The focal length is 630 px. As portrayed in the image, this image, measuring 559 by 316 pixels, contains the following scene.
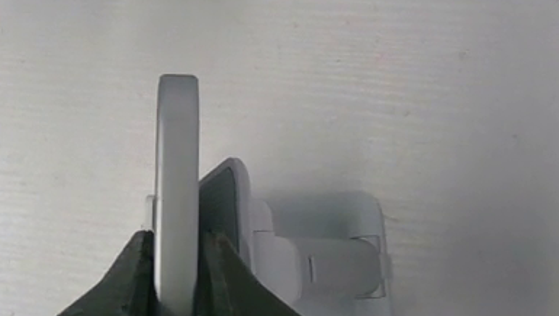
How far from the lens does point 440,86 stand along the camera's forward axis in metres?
0.284

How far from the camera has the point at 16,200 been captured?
317mm

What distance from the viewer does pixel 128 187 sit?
30.5cm

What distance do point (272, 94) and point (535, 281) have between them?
135 mm

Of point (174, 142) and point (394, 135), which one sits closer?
point (174, 142)

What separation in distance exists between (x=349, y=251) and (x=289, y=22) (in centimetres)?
11.5

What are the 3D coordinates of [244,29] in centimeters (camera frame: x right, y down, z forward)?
(-1.8, -6.2, 30.7)

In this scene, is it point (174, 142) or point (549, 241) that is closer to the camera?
point (174, 142)

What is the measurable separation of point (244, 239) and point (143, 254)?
5.1cm

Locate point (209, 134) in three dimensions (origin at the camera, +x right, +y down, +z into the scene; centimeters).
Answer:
(-3.5, -1.1, 30.1)

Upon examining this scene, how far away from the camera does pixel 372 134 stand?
28.6 cm

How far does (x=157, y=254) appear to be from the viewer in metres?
0.108

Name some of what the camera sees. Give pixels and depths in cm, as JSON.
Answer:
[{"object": "stand", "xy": [328, 270], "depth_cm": 23.0}, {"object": "phone", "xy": [177, 168], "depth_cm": 11.3}]

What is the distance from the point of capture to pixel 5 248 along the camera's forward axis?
1.029ft

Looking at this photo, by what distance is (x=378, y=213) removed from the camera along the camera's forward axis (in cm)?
28.0

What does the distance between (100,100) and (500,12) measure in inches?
7.51

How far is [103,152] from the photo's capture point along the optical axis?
311 millimetres
